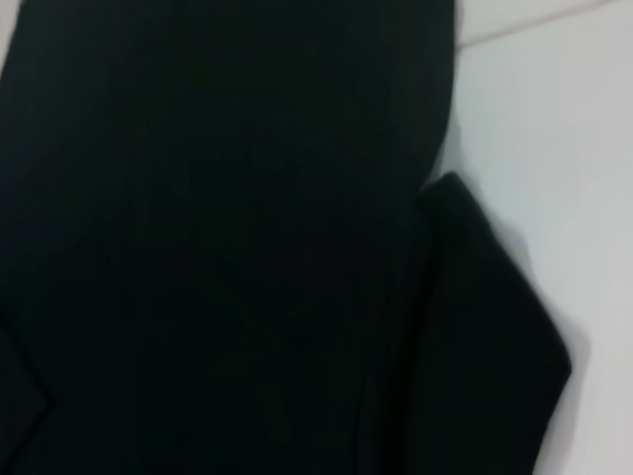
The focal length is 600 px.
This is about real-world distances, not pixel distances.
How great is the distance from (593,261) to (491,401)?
7.5 centimetres

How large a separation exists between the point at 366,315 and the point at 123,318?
0.188 m

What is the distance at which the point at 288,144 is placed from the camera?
15.15 inches

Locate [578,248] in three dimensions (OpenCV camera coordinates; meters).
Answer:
(0.113, 0.004, 0.266)

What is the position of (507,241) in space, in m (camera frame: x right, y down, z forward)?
(0.088, 0.001, 0.285)

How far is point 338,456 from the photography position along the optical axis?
0.289 meters

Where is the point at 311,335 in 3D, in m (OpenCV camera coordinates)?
(-0.006, 0.052, 0.322)

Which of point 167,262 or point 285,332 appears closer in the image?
point 285,332

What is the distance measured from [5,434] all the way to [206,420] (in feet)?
0.613

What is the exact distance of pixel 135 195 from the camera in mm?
452

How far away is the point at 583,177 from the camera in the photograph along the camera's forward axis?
27.8 cm

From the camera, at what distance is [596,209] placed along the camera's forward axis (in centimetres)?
26.9

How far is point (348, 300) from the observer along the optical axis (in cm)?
31.8

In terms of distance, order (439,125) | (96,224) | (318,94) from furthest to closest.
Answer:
(96,224) > (318,94) > (439,125)

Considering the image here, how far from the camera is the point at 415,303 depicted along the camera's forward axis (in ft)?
0.973

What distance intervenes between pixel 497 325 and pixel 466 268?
3.2 centimetres

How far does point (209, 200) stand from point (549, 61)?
225mm

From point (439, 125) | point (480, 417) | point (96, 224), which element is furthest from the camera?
point (96, 224)

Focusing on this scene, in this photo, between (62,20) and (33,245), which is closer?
(33,245)

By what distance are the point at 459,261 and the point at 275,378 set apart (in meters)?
0.117

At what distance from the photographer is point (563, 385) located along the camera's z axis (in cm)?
24.7

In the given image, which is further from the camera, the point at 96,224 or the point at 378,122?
the point at 96,224

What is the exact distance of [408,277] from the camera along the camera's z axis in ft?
0.996
